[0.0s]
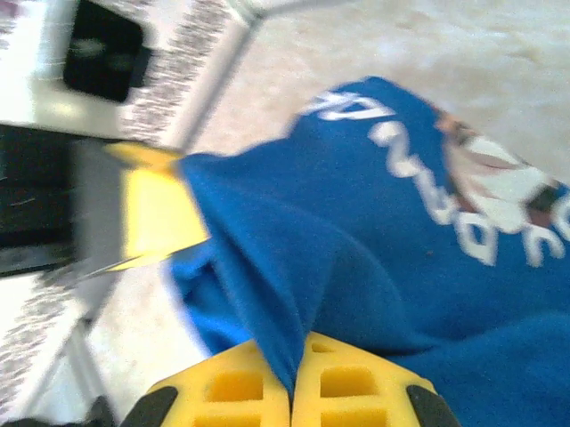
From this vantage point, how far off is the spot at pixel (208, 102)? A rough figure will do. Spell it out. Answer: Seven hundred eight millimetres
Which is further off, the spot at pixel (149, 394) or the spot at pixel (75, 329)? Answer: The spot at pixel (75, 329)
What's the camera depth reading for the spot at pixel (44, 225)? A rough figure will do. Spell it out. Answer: One hundred fifty-six millimetres
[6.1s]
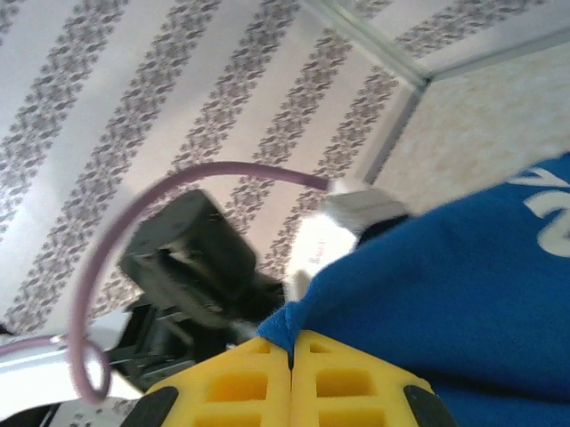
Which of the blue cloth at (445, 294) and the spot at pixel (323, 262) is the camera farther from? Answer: The spot at pixel (323, 262)
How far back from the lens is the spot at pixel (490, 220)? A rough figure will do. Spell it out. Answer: One hundred thirty-one millimetres
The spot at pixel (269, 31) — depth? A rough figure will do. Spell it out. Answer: Six hundred ninety-eight millimetres
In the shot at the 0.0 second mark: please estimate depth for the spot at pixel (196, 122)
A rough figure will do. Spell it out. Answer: Seven hundred five millimetres
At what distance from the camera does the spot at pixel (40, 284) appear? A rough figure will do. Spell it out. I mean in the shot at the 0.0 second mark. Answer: Six hundred forty-three millimetres
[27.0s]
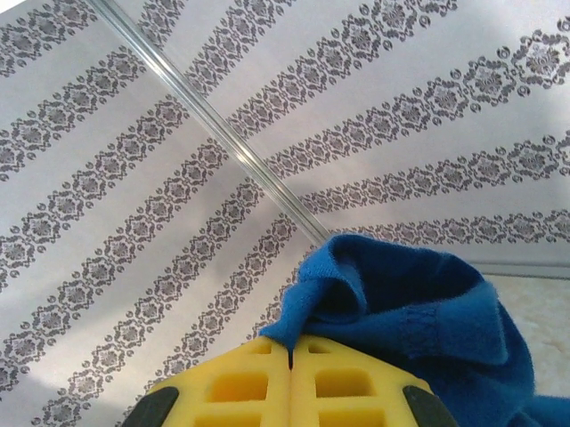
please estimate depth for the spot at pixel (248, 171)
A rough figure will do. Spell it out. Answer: Nine hundred three millimetres
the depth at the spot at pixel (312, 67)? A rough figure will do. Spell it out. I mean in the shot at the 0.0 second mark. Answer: Five hundred twenty-six millimetres
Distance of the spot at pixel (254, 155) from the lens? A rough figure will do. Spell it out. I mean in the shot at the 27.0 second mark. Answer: Eight hundred eighty-eight millimetres
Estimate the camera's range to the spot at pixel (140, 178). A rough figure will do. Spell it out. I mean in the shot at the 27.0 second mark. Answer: Seven hundred sixty-eight millimetres
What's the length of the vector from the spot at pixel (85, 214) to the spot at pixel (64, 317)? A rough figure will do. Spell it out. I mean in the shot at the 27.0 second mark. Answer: Two hundred four millimetres
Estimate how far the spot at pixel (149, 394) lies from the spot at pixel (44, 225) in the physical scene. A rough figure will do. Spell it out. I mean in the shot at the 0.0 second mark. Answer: One hundred thirty millimetres
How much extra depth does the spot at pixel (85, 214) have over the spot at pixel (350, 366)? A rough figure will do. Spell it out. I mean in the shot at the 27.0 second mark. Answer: Six hundred thirty-six millimetres
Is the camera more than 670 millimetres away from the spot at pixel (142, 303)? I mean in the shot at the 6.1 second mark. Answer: No
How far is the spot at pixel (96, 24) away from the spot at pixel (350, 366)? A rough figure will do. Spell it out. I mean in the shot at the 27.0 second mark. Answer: Nine hundred millimetres
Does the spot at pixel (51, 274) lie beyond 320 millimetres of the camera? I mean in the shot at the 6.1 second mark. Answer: Yes
